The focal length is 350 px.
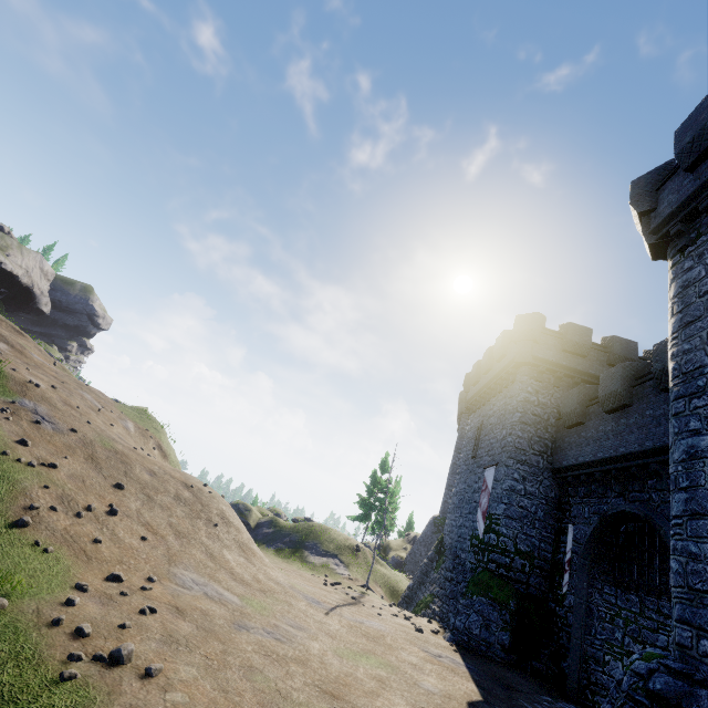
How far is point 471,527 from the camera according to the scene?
803 inches

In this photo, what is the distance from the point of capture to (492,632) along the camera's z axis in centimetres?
1449

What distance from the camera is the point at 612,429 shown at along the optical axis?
14.7 m

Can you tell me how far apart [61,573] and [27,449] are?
5.37 metres

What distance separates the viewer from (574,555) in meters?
15.2

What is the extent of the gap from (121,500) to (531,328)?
21149mm

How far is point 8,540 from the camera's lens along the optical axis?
7164 millimetres

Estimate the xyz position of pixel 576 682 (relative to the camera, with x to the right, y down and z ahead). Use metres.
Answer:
(8.02, 11.81, 12.74)

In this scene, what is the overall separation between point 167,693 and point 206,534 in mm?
8594

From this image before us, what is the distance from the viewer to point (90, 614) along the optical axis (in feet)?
20.3

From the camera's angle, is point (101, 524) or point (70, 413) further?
point (70, 413)

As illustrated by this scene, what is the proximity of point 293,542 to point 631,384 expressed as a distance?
81.1 feet

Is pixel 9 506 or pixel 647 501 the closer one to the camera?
pixel 9 506

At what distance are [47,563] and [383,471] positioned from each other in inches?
1563

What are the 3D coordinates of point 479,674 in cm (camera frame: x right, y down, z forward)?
(405, 1034, 1143)

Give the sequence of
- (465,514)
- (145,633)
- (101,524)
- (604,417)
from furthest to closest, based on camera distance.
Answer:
(465,514), (604,417), (101,524), (145,633)

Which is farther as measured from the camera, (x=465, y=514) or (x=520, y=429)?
(x=465, y=514)

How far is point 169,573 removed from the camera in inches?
369

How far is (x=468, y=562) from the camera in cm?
1916

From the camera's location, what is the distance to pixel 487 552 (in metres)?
17.2

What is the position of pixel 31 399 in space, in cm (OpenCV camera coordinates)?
(-1309, 186, 1438)

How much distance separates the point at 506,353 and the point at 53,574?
75.3 ft

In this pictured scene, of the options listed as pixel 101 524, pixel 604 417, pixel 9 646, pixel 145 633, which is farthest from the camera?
pixel 604 417
